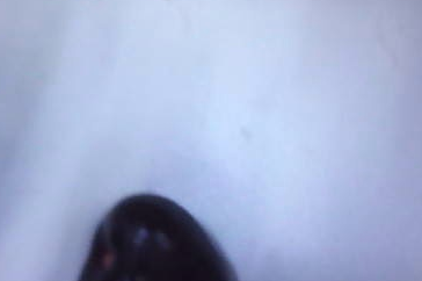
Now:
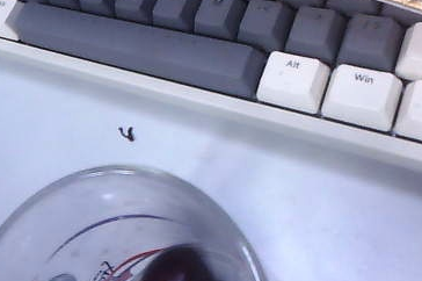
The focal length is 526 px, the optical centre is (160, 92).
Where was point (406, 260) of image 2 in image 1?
[67, 61]
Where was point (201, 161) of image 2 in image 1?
out of view
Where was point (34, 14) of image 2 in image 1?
out of view
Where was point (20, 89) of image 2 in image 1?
out of view
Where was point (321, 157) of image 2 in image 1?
out of view
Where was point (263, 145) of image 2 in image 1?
out of view
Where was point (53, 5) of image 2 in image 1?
out of view
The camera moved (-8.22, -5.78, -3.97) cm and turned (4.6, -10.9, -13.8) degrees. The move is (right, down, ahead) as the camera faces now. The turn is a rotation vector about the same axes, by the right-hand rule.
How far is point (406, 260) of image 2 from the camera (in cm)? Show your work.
Same point in image 1: (67, 61)
Lens distortion: small
Without the rotation = (67, 61) rotated by (-4.6, 10.9, 13.8) degrees = (172, 94)
Parallax in x = 172 - 406 = -234 px
Pixels from centre = 172 - 160 = 12 px
Depth = (focal length × move right - pixels from centre × move ahead) / parallax = (526 × (-8.22) - 12 × (-3.97)) / (-234) = (-4323.72 - (-47.64)) / (-234) = -4276.08 / (-234) = 18.3 cm
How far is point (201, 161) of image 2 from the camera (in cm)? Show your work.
Same point in image 1: out of view, so can't triangulate
Depth by eye ≈ 22.5 cm
